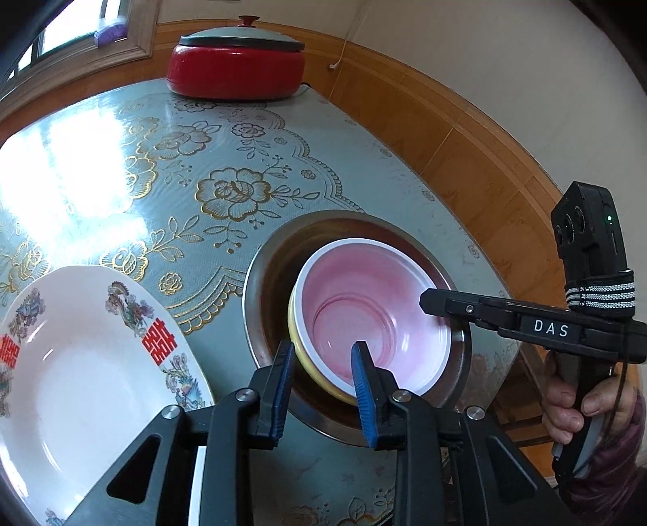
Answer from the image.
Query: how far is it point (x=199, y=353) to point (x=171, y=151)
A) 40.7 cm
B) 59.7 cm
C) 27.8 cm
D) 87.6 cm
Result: C
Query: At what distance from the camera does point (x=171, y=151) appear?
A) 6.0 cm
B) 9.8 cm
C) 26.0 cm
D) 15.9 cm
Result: C
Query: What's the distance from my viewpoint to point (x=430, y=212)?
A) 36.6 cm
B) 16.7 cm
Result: A
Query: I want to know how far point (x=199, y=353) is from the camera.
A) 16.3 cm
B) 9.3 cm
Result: A
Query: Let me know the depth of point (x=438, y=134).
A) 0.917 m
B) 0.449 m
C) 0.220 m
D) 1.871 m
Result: A
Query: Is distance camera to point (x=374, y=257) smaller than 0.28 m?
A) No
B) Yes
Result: B
